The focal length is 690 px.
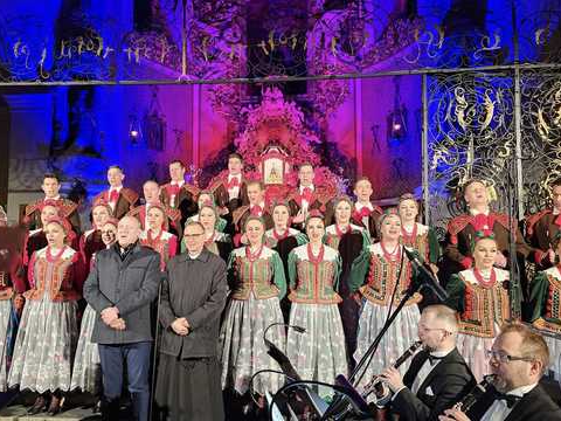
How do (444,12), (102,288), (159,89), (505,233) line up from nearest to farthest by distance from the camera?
(102,288)
(505,233)
(444,12)
(159,89)

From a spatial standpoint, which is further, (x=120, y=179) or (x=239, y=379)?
(x=120, y=179)

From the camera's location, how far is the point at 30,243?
7195 millimetres

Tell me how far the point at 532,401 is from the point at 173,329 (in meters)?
3.10

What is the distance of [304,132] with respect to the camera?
15868 millimetres

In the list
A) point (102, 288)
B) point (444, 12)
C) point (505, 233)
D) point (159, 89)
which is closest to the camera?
point (102, 288)

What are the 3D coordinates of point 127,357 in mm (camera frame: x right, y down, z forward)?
(-1184, 1139, 5304)

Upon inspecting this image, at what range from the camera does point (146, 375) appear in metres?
5.27

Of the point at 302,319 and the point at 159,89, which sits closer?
the point at 302,319

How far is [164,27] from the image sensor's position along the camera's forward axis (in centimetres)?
1540

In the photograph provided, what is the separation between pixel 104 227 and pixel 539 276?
3.90m

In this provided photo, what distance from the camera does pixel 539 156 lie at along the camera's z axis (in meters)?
7.12

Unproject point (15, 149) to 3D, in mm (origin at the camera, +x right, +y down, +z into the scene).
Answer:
(-5408, -1254, 13860)

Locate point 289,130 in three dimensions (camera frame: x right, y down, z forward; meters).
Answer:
(0.20, -1.82, 15.74)

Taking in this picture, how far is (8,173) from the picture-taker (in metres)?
13.7

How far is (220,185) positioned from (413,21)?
3013mm

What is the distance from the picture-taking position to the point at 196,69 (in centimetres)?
1425

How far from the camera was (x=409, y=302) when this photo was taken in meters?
6.07

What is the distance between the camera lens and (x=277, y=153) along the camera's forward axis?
14.1 m

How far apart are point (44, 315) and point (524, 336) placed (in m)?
4.47

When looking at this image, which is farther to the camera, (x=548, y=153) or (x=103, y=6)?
(x=103, y=6)

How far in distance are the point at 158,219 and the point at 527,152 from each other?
4.19 meters

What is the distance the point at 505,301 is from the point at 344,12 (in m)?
8.96
